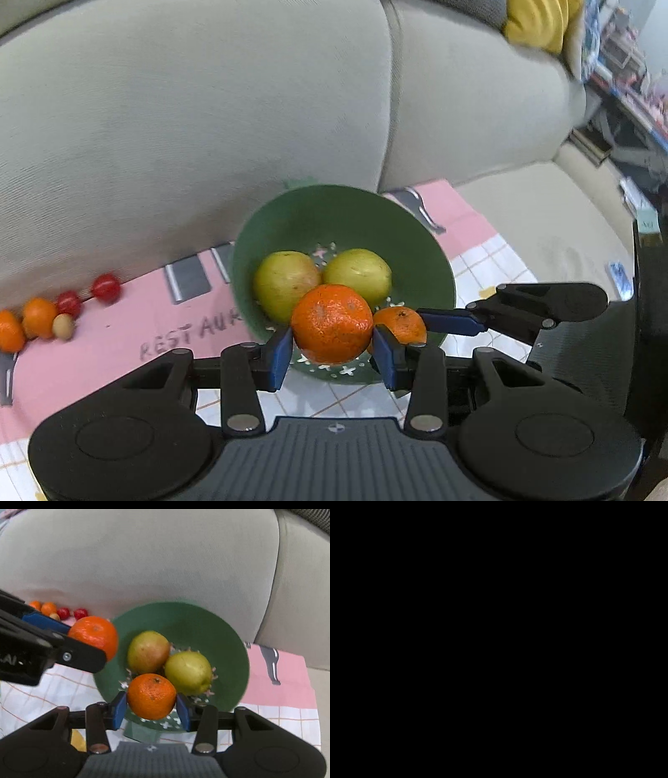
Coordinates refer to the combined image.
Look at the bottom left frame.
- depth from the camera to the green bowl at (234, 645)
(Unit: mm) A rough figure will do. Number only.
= 239
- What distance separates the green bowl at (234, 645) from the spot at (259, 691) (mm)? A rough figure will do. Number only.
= 100
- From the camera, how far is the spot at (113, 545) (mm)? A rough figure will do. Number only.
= 285
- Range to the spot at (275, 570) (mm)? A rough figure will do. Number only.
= 257
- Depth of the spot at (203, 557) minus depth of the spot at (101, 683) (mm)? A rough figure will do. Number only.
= 76
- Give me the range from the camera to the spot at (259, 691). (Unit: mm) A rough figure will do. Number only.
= 261
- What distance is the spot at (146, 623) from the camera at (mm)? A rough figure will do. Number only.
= 280
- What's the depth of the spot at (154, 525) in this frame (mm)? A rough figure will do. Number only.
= 260
